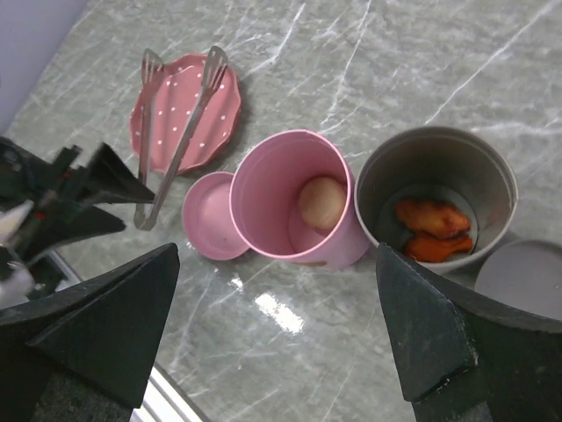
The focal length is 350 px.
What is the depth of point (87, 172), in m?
0.306
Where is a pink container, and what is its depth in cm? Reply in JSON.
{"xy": [272, 175], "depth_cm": 34.2}
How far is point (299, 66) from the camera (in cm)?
48.5
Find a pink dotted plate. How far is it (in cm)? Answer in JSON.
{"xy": [176, 97], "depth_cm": 53.8}
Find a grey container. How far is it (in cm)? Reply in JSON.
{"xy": [437, 163], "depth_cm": 30.8}
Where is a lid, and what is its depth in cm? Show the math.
Location: (212, 232)
Edges: (203, 177), (220, 260)
Size in the image = sqrt((220 - 203)^2 + (260 - 177)^2) = 85 px
Actual size: about 10.9 cm
Distance from the camera = focal length * actual size / size in the image = 350 * 10.9 / 85 = 44.9 cm
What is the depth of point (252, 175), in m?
0.317
